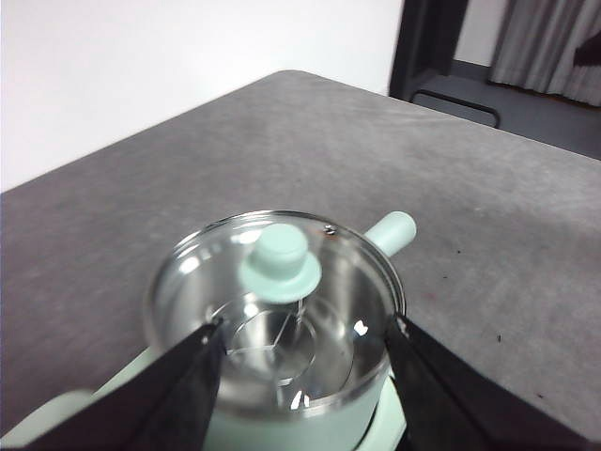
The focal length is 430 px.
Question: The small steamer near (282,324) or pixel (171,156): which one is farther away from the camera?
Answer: pixel (171,156)

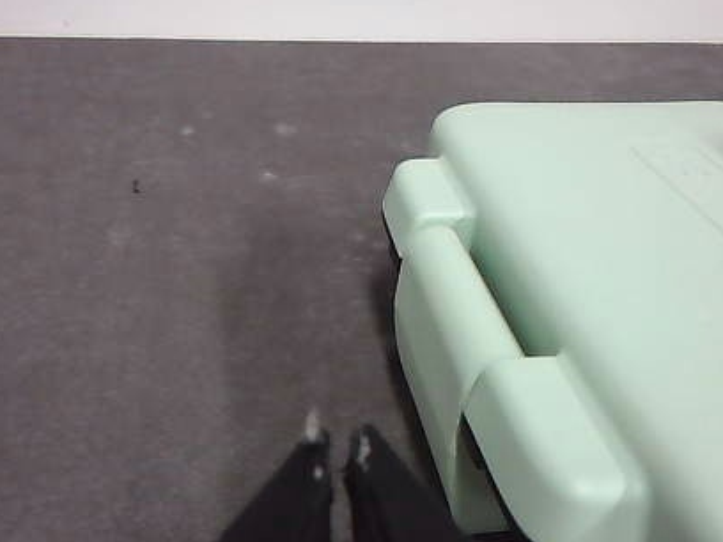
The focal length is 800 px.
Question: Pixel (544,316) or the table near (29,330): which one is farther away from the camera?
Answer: table near (29,330)

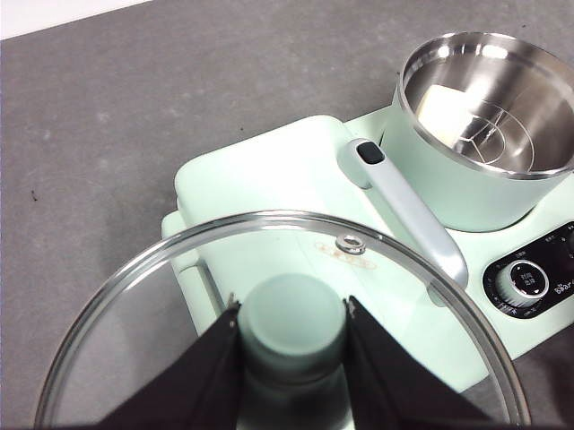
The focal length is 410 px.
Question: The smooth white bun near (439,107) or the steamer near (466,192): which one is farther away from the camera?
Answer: smooth white bun

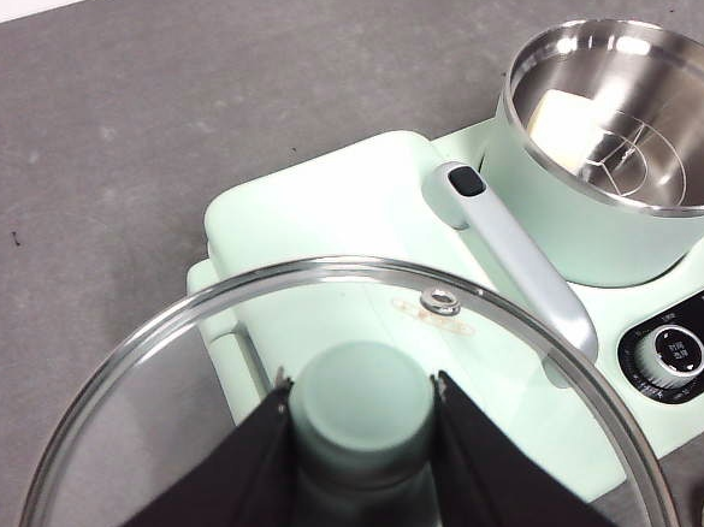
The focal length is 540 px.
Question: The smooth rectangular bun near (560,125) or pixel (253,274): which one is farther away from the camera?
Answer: smooth rectangular bun near (560,125)

